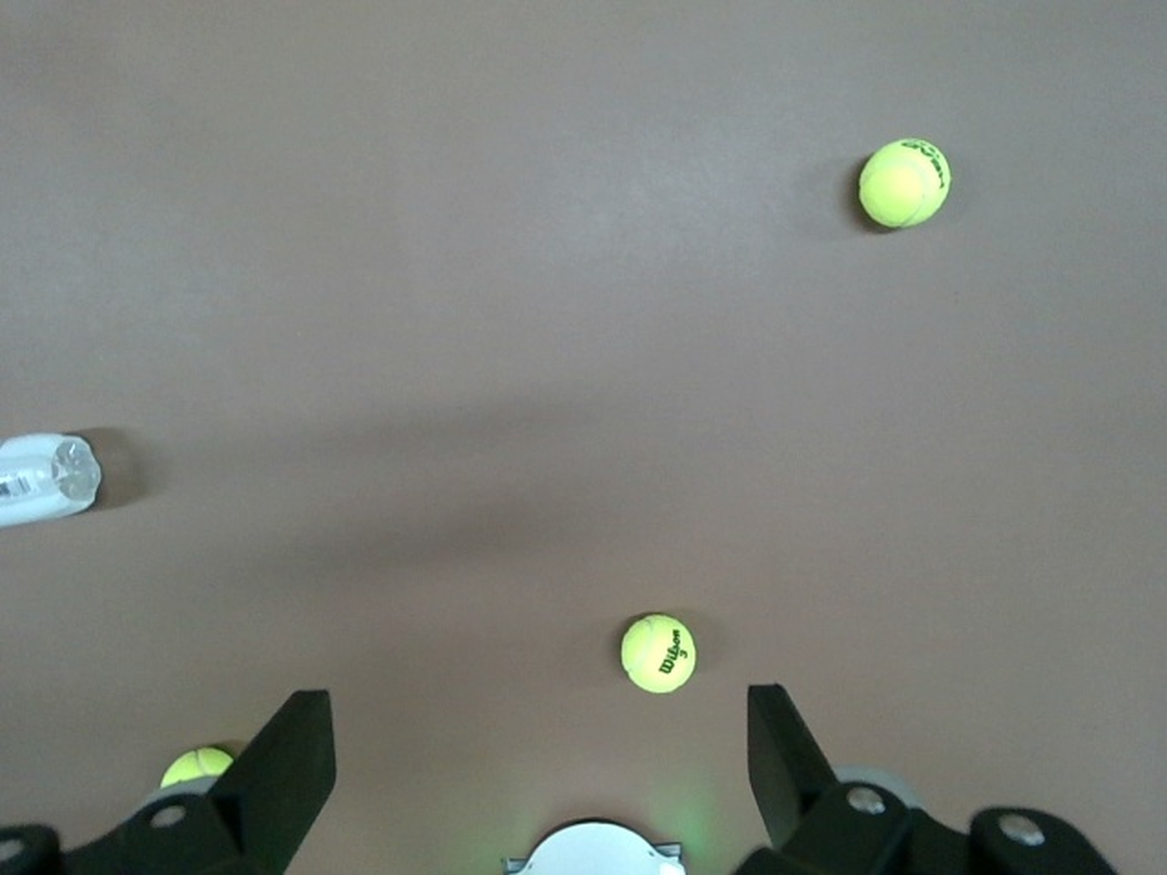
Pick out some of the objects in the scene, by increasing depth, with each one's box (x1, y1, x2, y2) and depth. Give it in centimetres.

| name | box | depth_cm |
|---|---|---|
| yellow tennis ball | [859, 139, 952, 228] | 54.1 |
| clear plastic bottle | [0, 434, 102, 527] | 57.2 |
| yellow tennis ball | [622, 614, 697, 693] | 62.5 |
| yellow tennis ball | [160, 747, 233, 788] | 67.6 |

